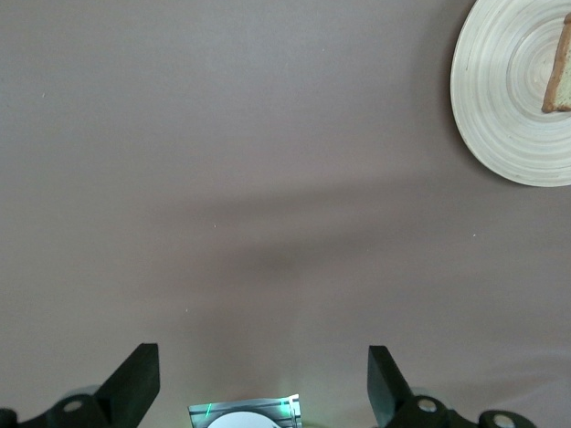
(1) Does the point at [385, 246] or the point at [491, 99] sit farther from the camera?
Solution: The point at [385, 246].
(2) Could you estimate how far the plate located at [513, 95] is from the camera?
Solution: 46.5 centimetres.
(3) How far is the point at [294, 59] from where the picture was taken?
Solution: 45.5 centimetres.
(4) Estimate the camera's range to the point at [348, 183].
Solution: 50.5 centimetres.
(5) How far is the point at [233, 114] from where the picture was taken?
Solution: 47.2 centimetres.
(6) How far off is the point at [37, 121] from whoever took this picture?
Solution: 47.3 centimetres.
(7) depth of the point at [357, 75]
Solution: 46.3 centimetres.
